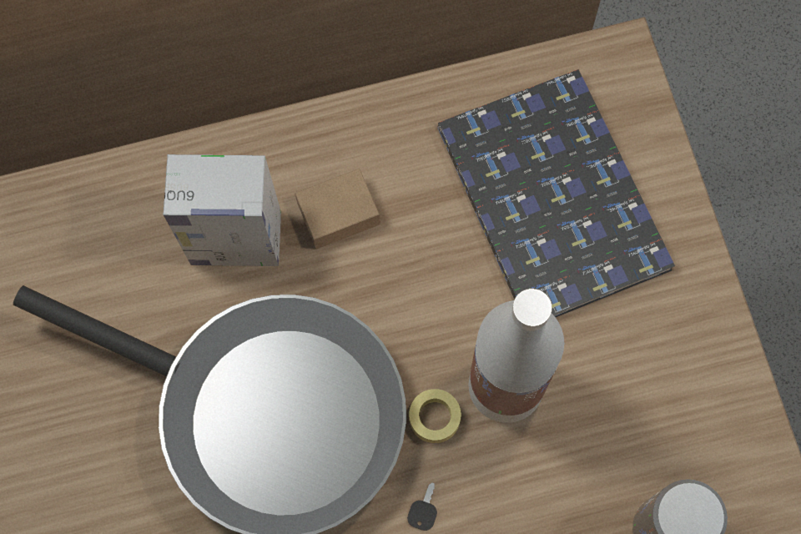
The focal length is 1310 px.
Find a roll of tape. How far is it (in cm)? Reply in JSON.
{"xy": [442, 400], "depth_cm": 129.9}
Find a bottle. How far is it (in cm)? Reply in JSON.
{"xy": [516, 357], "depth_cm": 110.5}
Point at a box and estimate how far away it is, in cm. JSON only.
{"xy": [223, 209], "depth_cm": 121.0}
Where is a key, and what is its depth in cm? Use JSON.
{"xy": [423, 511], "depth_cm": 128.3}
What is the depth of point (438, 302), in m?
1.348
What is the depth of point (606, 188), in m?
1.365
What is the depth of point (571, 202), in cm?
136.1
